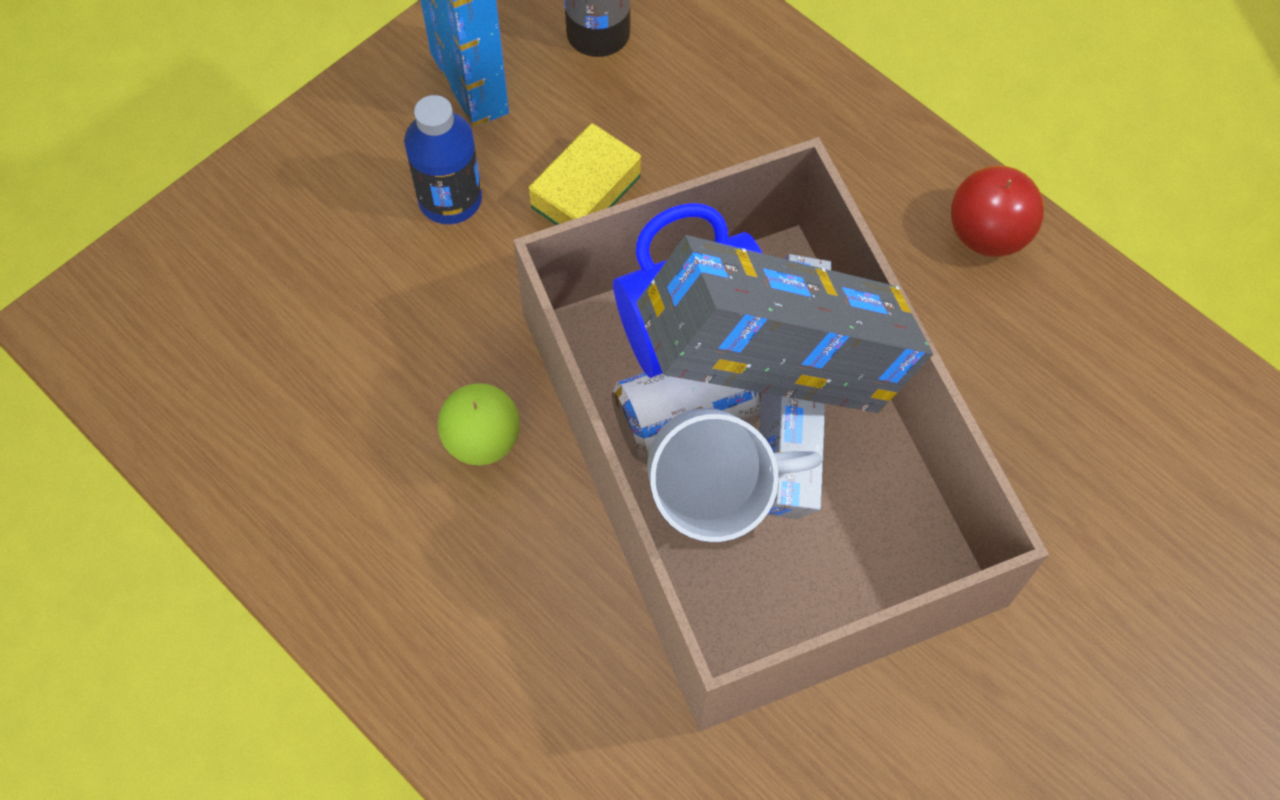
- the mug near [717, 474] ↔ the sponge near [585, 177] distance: 314 millimetres.
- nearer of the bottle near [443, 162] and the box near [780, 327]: The box.
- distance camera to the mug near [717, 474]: 1096 millimetres.
